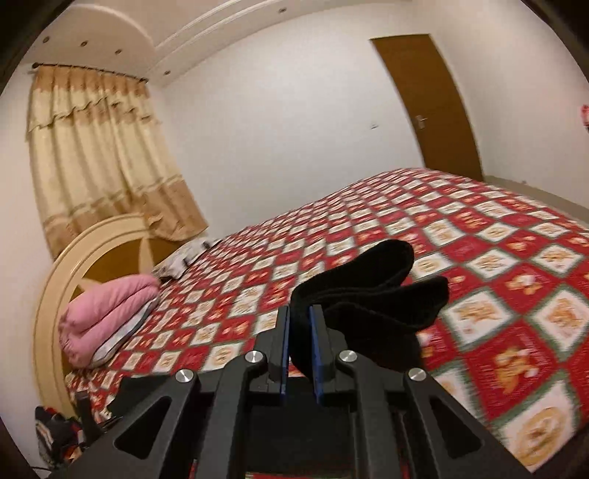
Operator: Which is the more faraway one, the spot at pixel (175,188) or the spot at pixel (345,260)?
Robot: spot at pixel (175,188)
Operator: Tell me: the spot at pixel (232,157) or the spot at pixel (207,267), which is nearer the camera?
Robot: spot at pixel (207,267)
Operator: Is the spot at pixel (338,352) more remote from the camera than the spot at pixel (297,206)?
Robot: no
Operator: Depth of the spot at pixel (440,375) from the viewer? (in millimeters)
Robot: 188
